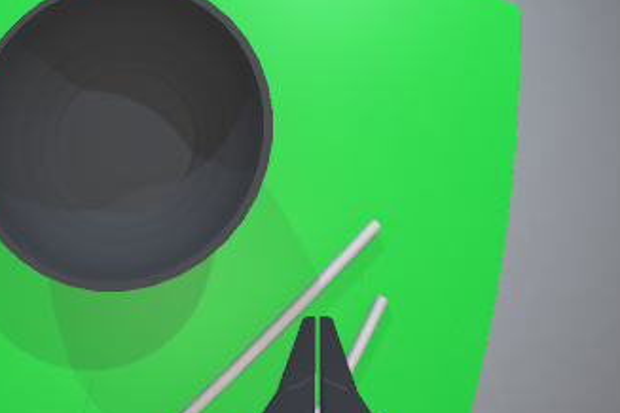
**Question:** left or right for the bowl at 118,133
**Answer:** left

**Question:** I want to know the distance between the gripper fingertips and the point at 414,209. (Unit: cm)
**Answer:** 8.5

**Question:** Along the gripper's pointing direction, would the bowl lie beyond a 6.6 centimetres advance?
**Answer:** no

**Question:** Distance from the jaw tips to the point at 465,232 along the approach axis, in cm?
**Answer:** 7.7

**Question:** How far would my fingertips travel in a straight line to get to the point at 112,323, in cm?
**Answer:** 8.4

**Question:** Hey, is the hand aimed at the point at 465,232 to within about 4 centimetres?
**Answer:** no

